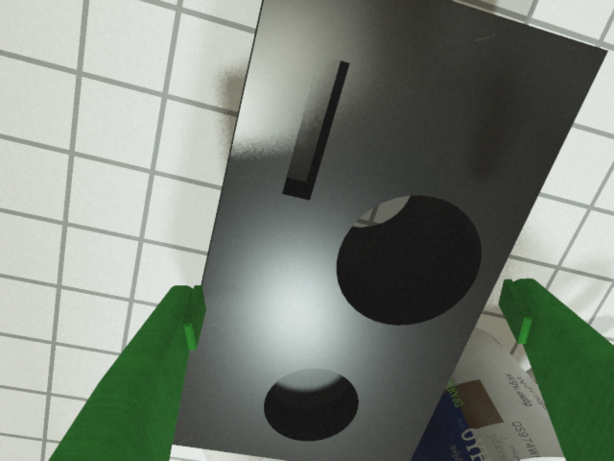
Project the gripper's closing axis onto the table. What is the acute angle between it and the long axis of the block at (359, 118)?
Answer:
About 73 deg
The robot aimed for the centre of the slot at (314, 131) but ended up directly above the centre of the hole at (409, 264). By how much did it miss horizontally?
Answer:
About 5.2 cm
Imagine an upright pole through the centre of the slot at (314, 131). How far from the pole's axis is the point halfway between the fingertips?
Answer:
About 3.5 cm
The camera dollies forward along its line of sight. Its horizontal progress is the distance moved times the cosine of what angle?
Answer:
About 65 deg
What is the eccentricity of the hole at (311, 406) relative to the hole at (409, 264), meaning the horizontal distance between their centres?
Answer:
About 6.4 cm
